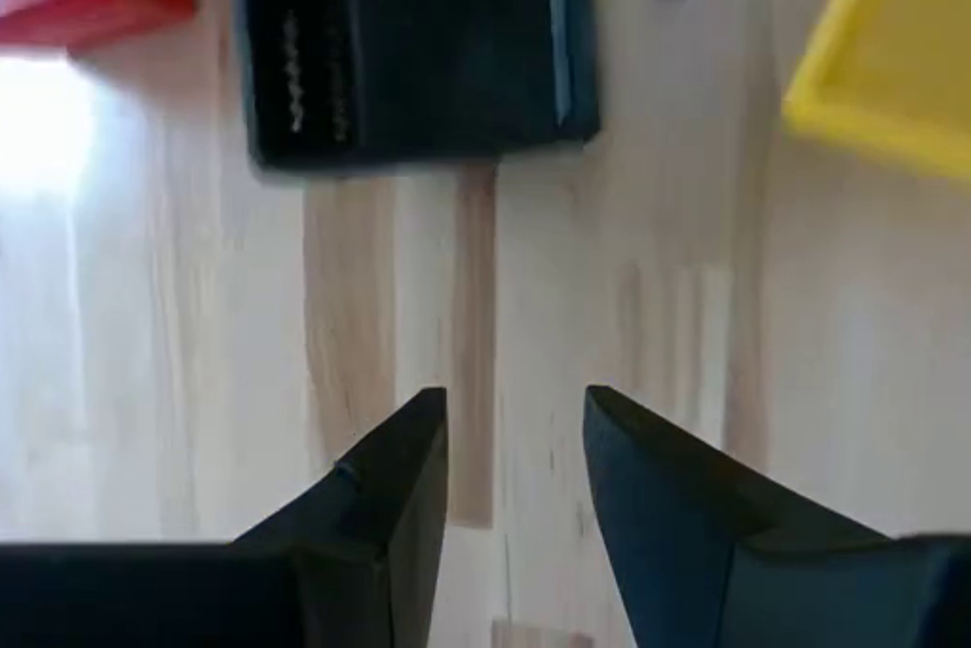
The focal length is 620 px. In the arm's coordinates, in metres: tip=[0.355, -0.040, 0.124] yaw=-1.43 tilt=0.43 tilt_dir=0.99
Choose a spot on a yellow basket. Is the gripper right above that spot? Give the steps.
Yellow basket: at (932, 78)
Going straight down, the gripper lands at: (610, 335)
Offset right in the image ≈ 0.104 m
Offset up in the image ≈ 0.089 m
Image right, in the arm's axes = (cos(yaw), sin(yaw)) = (cos(-1.43), sin(-1.43)) = (0.140, -0.990)
Image up, in the arm's axes = (-sin(yaw), cos(yaw)) = (0.990, 0.140)
Move = offset right * image right + offset up * image up = 0.104 * (0.140, -0.990) + 0.089 * (0.990, 0.140) = (0.103, -0.090) m
Goal = tip + move = (0.355, -0.040) + (0.103, -0.090) = (0.458, -0.130) m
Length of the move = sqrt(0.103^2 + (-0.090)^2) = 0.137 m
Lined up (within 0.02 m)? 0.137 >= 0.02, so no
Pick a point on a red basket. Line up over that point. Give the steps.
Red basket: at (37, 4)
Going straight down, the gripper lands at: (610, 335)
Offset right in the image ≈ -0.215 m
Offset up in the image ≈ 0.129 m
Image right, in the arm's axes = (cos(yaw), sin(yaw)) = (cos(-1.43), sin(-1.43)) = (0.140, -0.990)
Image up, in the arm's axes = (-sin(yaw), cos(yaw)) = (0.990, 0.140)
Move = offset right * image right + offset up * image up = -0.215 * (0.140, -0.990) + 0.129 * (0.990, 0.140) = (0.098, 0.231) m
Goal = tip + move = (0.355, -0.040) + (0.098, 0.231) = (0.453, 0.191) m
Length of the move = sqrt(0.098^2 + 0.231^2) = 0.251 m
Lined up before the move (within 0.02 m)? 0.251 >= 0.02, so no
